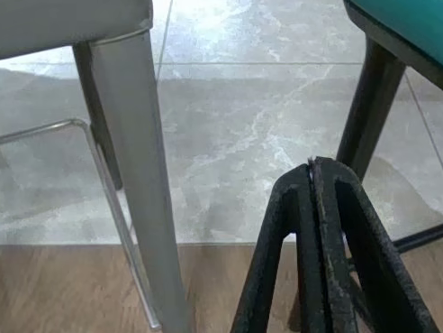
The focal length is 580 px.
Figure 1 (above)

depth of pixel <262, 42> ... 1.543 m
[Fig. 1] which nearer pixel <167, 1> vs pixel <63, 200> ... pixel <63, 200>
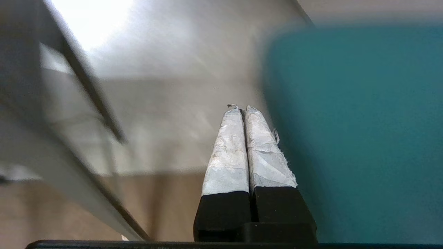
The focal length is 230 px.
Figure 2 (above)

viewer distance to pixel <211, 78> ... 1.144 m
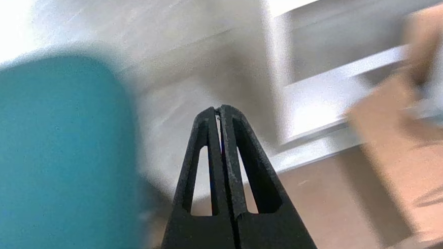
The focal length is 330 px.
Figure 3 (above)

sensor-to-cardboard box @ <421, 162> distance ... 0.599 m
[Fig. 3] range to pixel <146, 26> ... 1.359 m
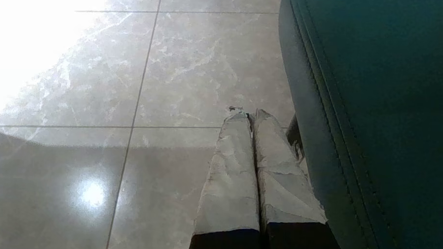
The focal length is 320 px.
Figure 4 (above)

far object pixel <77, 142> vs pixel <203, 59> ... pixel <203, 59>
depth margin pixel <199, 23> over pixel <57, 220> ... 0.526 m
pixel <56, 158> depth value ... 0.841 m
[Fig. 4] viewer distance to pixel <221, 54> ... 1.136 m
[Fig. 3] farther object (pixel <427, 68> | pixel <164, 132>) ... pixel <164, 132>
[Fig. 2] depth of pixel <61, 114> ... 0.929 m
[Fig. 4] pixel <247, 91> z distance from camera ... 1.025 m
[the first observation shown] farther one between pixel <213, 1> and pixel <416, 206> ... pixel <213, 1>
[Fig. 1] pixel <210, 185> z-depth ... 1.132 m
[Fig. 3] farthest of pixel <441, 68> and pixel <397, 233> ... pixel <397, 233>
